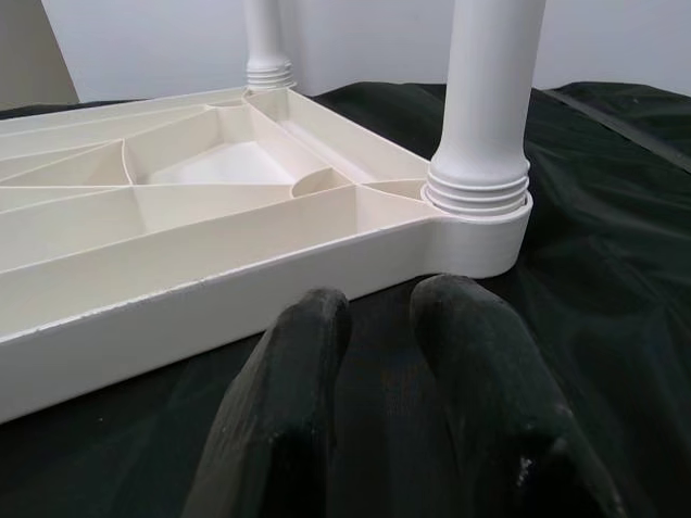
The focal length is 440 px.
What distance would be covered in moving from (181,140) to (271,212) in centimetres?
18.1

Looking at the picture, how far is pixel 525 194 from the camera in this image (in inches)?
7.50

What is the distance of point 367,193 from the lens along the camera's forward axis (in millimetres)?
225

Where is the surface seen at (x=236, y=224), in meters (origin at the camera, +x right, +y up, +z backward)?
(-0.049, 0.015, -0.196)

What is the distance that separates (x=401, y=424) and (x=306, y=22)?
1.647 feet

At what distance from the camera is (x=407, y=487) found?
0.12 m

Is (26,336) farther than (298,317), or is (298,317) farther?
(26,336)

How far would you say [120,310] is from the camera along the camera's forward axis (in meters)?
0.15

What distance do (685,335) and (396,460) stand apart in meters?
0.12

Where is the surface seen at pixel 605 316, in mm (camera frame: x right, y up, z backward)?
(109, -24, -182)

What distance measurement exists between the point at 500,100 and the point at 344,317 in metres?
0.12

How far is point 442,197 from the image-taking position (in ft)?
0.62

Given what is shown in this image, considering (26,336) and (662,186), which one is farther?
(662,186)

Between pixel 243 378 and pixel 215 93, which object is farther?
pixel 215 93

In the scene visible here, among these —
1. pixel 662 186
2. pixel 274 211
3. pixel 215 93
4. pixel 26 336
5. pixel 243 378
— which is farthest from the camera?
pixel 215 93

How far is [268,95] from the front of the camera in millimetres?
397

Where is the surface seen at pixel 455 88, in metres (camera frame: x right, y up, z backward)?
(0.044, 0.069, -0.175)

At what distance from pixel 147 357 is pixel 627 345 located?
0.18 m

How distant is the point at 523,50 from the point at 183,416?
0.18 m

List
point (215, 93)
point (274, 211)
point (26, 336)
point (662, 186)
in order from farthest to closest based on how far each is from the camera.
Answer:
point (215, 93) → point (662, 186) → point (274, 211) → point (26, 336)

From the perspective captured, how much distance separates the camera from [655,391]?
14.6 centimetres

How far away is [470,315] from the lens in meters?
0.08

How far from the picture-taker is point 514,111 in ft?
0.57
